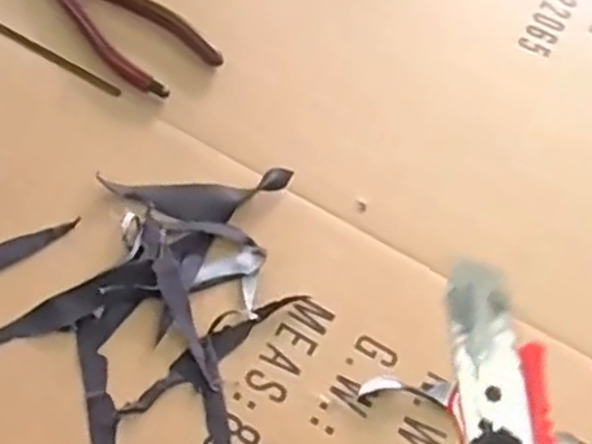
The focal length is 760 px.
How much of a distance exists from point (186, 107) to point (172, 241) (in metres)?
0.09

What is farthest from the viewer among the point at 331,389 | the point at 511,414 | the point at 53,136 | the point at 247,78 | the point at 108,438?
the point at 247,78

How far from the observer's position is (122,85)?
41.7cm

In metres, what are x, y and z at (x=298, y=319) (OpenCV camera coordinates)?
(0.001, 0.046, 0.363)

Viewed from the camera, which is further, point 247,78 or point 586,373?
point 247,78

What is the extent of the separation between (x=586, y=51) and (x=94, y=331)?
1.141ft

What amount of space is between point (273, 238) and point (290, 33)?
147mm

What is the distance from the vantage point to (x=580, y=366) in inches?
14.81

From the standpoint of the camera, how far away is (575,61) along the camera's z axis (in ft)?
1.62

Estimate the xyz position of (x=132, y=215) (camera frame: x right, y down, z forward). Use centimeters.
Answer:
(-8.0, -0.3, 36.2)

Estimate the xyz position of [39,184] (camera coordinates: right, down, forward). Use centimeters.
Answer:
(-12.9, -1.9, 37.2)

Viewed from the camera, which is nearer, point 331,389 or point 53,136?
point 331,389

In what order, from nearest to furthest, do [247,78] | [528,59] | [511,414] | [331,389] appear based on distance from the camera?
[511,414], [331,389], [247,78], [528,59]

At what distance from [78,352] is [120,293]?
32mm

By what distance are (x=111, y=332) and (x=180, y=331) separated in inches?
1.25

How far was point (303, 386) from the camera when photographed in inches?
13.59

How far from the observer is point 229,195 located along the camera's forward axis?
391 mm

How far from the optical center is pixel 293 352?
13.92 inches

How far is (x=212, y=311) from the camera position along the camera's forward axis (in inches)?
13.89

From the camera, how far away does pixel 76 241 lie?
361mm

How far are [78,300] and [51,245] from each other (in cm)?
3.5

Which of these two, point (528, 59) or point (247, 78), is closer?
point (247, 78)

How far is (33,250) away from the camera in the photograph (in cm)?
35.6
